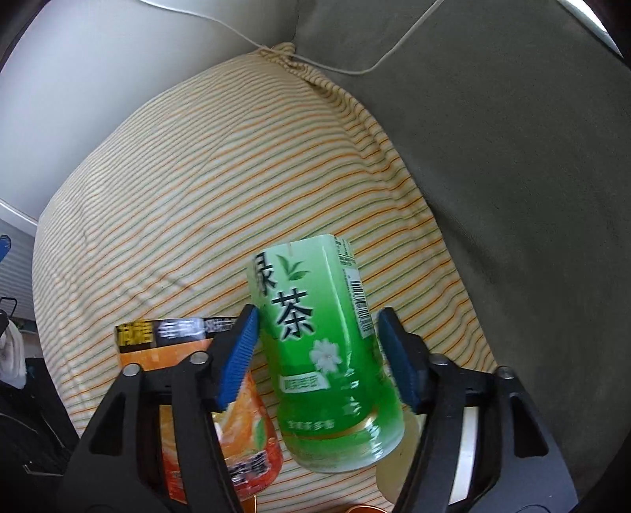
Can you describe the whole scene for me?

Two black gripper jaws with blue pads reach in from the bottom, on either side of a green bottle with a leaf and a white flower on its label. Next to the bottle is an orange, red and black packet, and behind both is a cream cloth with thin orange and green stripes. A dark grey surface fills the right side, a pale surface is at the upper left, and a thin white cord runs across the top.

Camera-to-point located at (323,347) range? Report lengths in m. Round it.

0.09 metres

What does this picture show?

A gripper with blue-padded jaws is positioned around a green bottle labelled with Asian characters, with a colourful food packet beside it and a striped cloth behind them.

